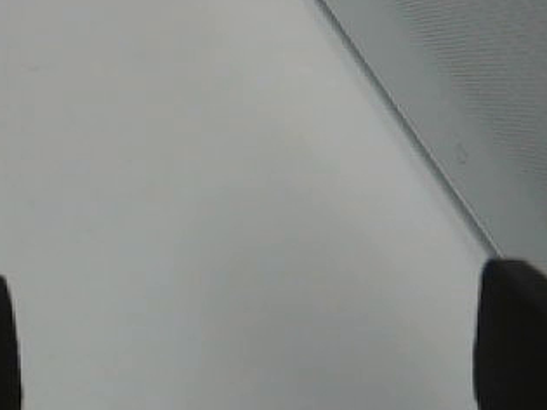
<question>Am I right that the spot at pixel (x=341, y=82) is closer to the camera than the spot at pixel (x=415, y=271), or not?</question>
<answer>No</answer>
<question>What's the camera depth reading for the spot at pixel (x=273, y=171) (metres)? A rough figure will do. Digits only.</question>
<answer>0.39</answer>
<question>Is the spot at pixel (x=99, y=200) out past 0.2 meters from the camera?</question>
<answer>Yes</answer>
